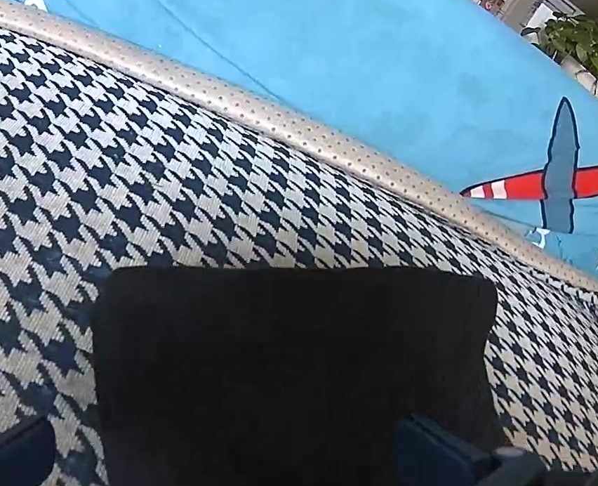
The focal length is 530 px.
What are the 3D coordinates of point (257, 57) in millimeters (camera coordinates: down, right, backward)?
(-149, -29, -402)

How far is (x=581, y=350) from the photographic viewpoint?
0.418 m

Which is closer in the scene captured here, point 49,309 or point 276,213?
point 49,309

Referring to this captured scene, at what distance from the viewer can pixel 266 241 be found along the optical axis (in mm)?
301

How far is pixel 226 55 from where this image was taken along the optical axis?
0.398m

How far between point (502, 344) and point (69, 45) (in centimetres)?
38.5

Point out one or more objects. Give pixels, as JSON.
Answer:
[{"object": "folded black cloth garment", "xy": [289, 397]}]

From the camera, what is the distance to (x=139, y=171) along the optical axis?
0.290m

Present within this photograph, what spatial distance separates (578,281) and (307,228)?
345mm

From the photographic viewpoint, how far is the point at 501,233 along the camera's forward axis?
46.6 centimetres

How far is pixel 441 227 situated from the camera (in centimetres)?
43.6

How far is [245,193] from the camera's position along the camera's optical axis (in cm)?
32.4

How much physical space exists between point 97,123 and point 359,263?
0.185m

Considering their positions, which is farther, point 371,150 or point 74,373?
point 371,150

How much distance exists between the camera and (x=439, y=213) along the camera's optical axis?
441 mm

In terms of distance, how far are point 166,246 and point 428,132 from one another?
0.274 m

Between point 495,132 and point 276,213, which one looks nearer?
point 276,213

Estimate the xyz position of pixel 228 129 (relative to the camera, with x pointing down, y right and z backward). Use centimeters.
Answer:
(-8.3, -5.0, -37.3)
